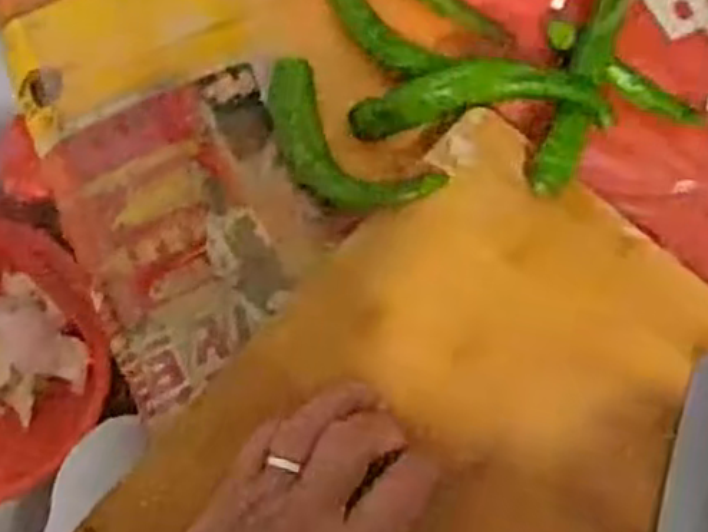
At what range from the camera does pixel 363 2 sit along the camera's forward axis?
525 millimetres

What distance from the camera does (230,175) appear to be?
0.515m

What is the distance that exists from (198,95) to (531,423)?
23.4 centimetres

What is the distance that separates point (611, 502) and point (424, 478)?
0.286ft

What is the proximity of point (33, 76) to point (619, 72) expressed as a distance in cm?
30.8

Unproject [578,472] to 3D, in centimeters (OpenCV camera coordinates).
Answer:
(9.9, 9.3, 47.4)

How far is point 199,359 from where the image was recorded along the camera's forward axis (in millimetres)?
491

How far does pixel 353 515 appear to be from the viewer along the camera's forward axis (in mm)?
432

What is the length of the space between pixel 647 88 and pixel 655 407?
0.545ft

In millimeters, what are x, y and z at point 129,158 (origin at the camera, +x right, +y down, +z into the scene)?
(-118, -57, 512)

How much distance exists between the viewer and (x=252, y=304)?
19.55 inches

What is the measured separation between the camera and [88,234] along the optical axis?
503 millimetres

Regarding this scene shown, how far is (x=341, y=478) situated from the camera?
0.434 m

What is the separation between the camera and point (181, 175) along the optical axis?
0.511 m

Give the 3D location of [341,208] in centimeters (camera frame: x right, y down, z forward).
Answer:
(-0.7, -2.9, 50.4)

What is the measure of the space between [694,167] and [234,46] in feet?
0.811

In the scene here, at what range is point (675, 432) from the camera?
0.480 metres

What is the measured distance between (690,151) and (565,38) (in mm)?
86
